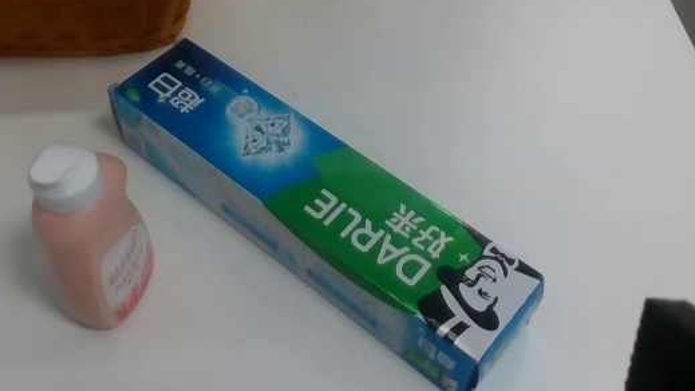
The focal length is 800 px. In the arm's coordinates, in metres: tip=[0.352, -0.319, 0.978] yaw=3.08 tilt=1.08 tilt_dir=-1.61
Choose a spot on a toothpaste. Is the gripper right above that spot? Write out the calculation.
Toothpaste: pixel (324, 204)
Going straight down, the gripper lands: below the picture
Offset right in the picture ≈ 0.008 m
Offset up in the picture ≈ 0.179 m
Picture right, in the arm's axes = (cos(yaw), sin(yaw)) = (cos(3.08), sin(3.08)) = (-0.998, 0.062)
Picture up, in the arm's axes = (-sin(yaw), cos(yaw)) = (-0.062, -0.998)
Move = offset right × picture right + offset up × picture up = 0.008 × (-0.998, 0.062) + 0.179 × (-0.062, -0.998) = (-0.019, -0.178) m
New position = tip + move = (0.352, -0.319) + (-0.019, -0.178) = (0.333, -0.497) m
Length of the move = √((-0.019)² + (-0.178)²) = 0.179 m
Lined up (within 0.02 m)? 0.179 ≥ 0.02, so no
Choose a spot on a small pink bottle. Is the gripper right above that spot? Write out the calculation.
Small pink bottle: pixel (87, 237)
Going straight down, the gripper lands: below the picture
Offset right in the picture ≈ -0.093 m
Offset up in the picture ≈ 0.139 m
Picture right, in the arm's axes = (cos(yaw), sin(yaw)) = (cos(3.08), sin(3.08)) = (-0.998, 0.062)
Picture up, in the arm's axes = (-sin(yaw), cos(yaw)) = (-0.062, -0.998)
Move = offset right × picture right + offset up × picture up = -0.093 × (-0.998, 0.062) + 0.139 × (-0.062, -0.998) = (0.084, -0.144) m
New position = tip + move = (0.352, -0.319) + (0.084, -0.144) = (0.436, -0.463) m
Length of the move = √(0.084² + (-0.144)²) = 0.167 m
Lined up (within 0.02 m)? 0.167 ≥ 0.02, so no
